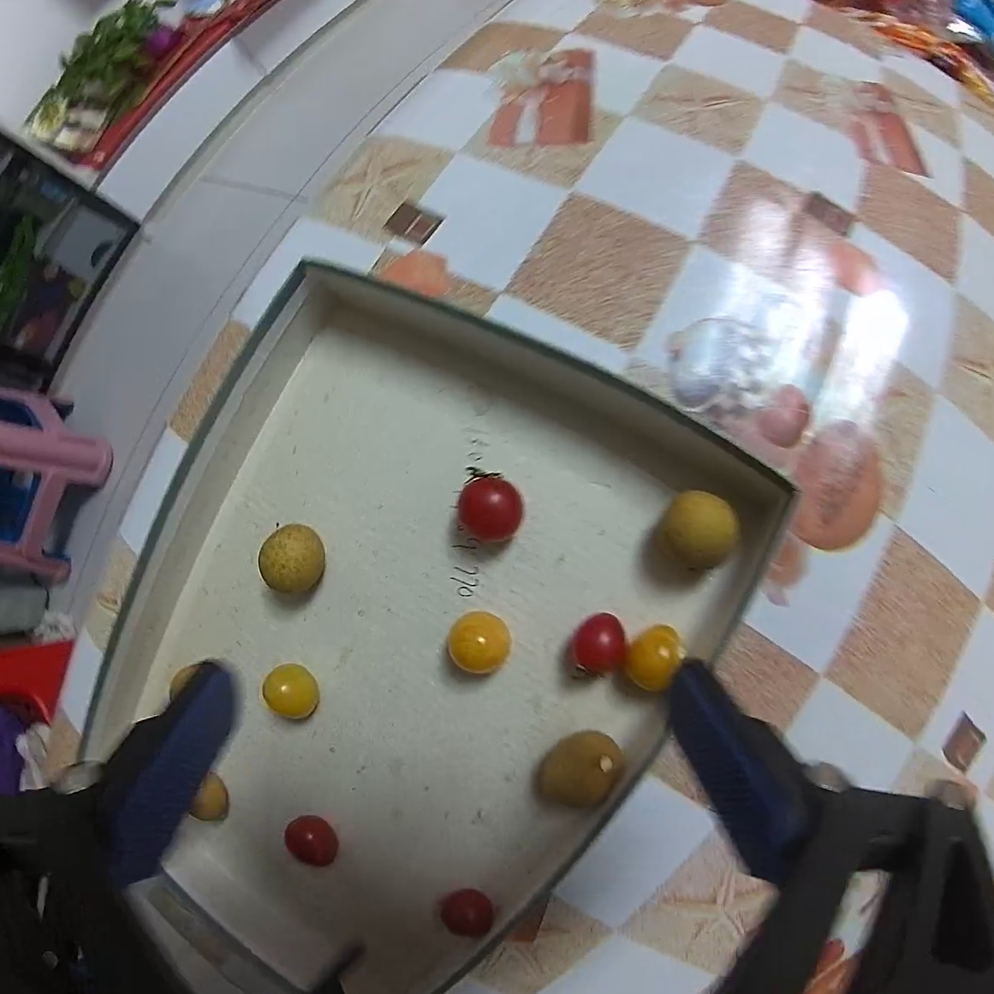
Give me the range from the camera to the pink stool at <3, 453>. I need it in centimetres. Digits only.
79.8

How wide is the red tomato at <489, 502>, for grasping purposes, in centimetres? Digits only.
2.3

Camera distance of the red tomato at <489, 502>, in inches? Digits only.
6.9

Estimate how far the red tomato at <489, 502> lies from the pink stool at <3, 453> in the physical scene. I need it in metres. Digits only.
1.138

